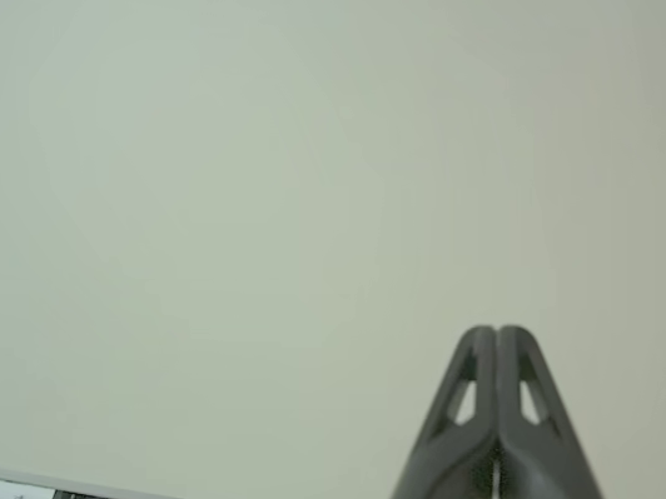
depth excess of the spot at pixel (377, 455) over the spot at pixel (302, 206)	13.6 centimetres.
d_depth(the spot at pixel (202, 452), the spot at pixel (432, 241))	21.8 centimetres.
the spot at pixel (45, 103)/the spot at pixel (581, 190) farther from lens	The spot at pixel (45, 103).
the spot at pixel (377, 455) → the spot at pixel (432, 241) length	35.8 centimetres.
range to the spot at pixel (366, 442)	89.7 centimetres.
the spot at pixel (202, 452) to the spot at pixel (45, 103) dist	50.7 centimetres.
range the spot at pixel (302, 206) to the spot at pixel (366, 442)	36.5 centimetres.
